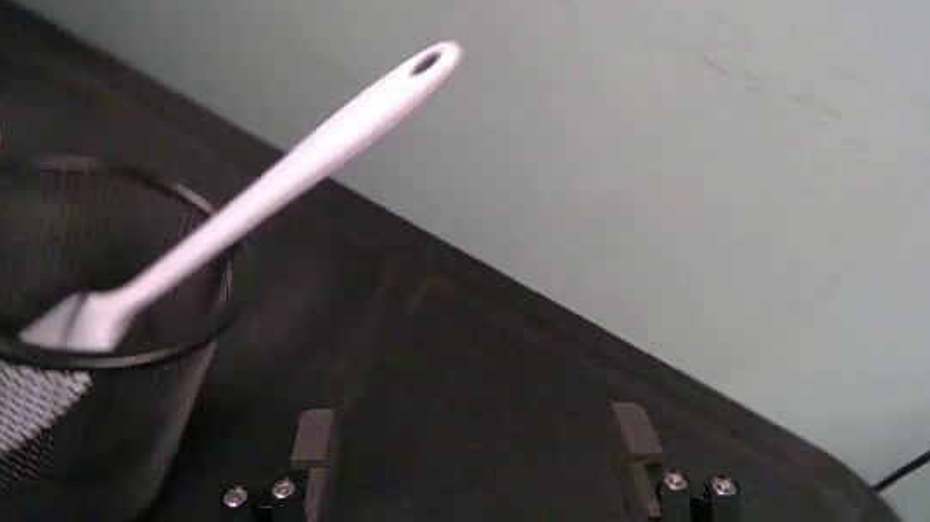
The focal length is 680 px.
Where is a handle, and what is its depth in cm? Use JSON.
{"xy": [386, 102], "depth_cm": 20.1}
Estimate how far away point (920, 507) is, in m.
0.77
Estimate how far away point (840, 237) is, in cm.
68.5
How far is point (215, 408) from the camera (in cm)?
29.3
